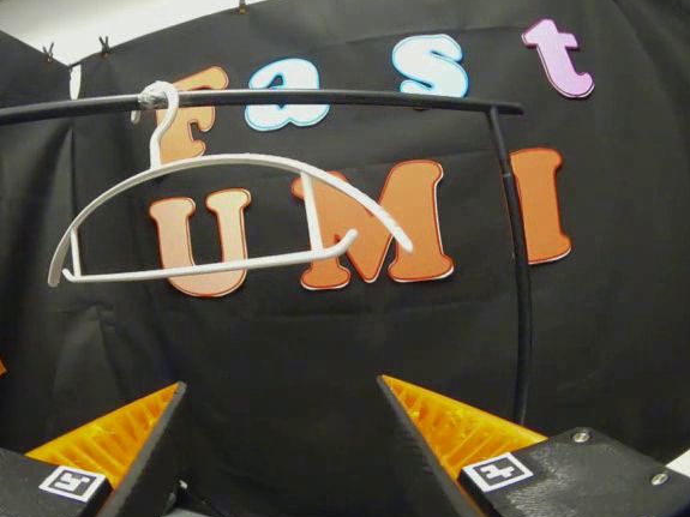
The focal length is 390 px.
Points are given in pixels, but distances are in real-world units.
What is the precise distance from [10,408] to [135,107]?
1.034m

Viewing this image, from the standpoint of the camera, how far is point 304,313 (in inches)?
38.15

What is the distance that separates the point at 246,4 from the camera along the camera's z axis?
945 millimetres

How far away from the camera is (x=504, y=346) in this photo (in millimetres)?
916

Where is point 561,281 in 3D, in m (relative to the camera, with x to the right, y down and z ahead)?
(0.561, 0.085, 0.886)

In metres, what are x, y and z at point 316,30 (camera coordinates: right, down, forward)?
(-0.054, -0.724, 0.908)

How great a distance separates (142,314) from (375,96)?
39.42 inches

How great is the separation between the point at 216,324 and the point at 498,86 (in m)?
1.040

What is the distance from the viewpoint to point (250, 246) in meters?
0.997

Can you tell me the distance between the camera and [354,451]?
38.34 inches

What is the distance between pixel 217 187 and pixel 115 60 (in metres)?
0.674

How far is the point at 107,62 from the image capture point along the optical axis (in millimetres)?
963

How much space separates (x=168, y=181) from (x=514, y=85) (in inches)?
40.30

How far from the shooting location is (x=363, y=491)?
976 millimetres

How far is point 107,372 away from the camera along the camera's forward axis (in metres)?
1.000

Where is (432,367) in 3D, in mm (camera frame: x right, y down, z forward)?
(232, 320, 942)

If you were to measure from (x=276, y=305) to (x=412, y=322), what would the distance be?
346 mm

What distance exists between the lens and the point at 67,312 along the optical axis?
929 mm
